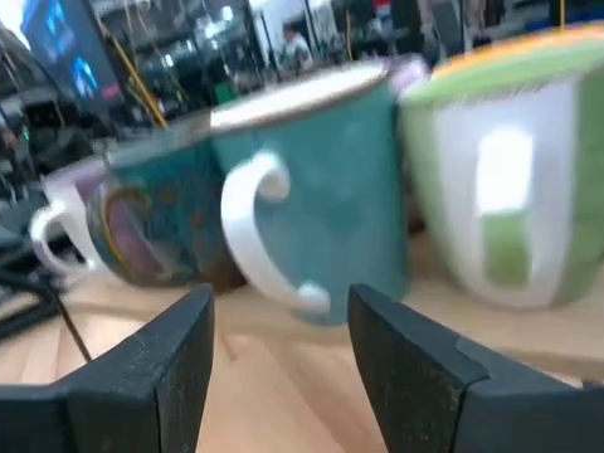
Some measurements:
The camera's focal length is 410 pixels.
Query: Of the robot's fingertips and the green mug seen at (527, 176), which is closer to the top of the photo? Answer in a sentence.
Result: The green mug seen at (527, 176) is nearer the top of the photo than the robot's fingertips.
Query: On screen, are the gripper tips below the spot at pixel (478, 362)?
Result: No.
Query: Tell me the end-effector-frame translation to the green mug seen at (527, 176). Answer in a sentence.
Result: Go 8.4 cm to the right, 2.4 cm up and 4.0 cm forward.
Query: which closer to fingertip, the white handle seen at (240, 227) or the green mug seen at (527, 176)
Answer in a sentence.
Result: The white handle is closer.
